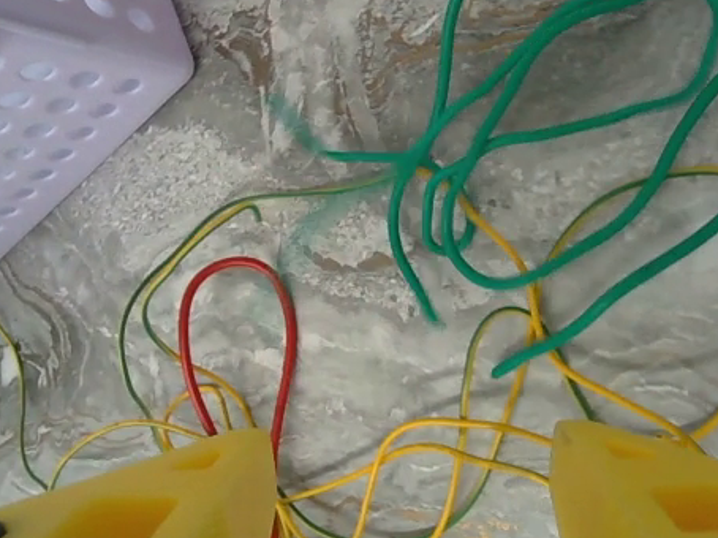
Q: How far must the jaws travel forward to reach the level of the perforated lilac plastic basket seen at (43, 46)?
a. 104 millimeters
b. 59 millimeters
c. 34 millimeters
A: a
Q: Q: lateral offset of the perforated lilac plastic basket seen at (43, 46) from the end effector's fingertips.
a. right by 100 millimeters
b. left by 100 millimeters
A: b
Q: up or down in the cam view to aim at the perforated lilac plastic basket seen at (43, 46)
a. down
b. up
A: b
